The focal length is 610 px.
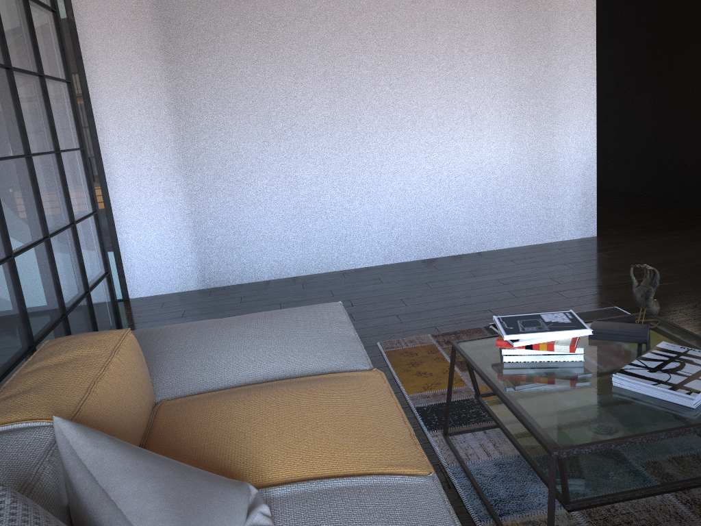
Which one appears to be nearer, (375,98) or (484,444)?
(484,444)

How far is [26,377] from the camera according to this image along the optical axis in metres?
1.59

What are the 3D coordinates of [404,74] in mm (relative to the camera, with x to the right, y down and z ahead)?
(418, -1493, 4725)

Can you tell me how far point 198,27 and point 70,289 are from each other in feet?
7.71

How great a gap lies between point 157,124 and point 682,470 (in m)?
4.06

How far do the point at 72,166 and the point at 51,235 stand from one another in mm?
635

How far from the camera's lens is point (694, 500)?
181cm

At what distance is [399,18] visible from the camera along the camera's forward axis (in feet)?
15.2

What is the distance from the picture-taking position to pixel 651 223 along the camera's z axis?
18.2 ft

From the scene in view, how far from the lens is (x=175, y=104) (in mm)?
4526

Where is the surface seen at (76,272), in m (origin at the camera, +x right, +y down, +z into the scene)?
(-1.42, 0.03, 3.15)

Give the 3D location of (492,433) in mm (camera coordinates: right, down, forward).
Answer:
(535, 626, 2288)

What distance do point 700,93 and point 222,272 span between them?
4.87 metres

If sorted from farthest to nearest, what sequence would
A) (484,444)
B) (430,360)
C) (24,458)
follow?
(430,360), (484,444), (24,458)

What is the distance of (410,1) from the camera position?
461cm

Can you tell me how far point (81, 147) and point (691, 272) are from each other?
3906 millimetres

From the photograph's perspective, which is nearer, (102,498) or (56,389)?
(102,498)

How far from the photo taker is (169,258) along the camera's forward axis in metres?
4.77

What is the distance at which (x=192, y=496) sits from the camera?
1.12 metres

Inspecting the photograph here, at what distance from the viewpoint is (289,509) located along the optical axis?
129cm

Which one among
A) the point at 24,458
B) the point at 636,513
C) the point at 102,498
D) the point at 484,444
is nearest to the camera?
the point at 102,498

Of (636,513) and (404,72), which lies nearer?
(636,513)

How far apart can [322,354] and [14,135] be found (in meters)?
1.63
